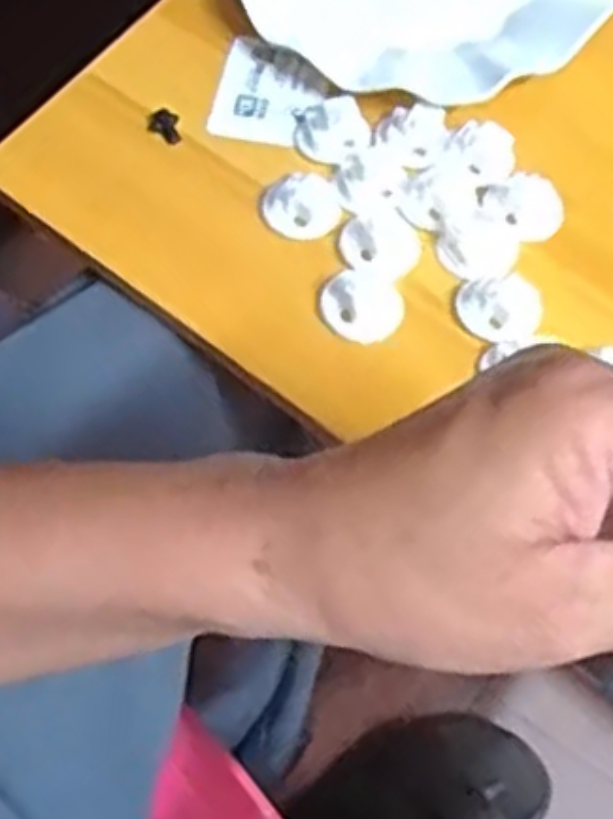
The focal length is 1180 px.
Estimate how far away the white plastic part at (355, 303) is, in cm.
49.1
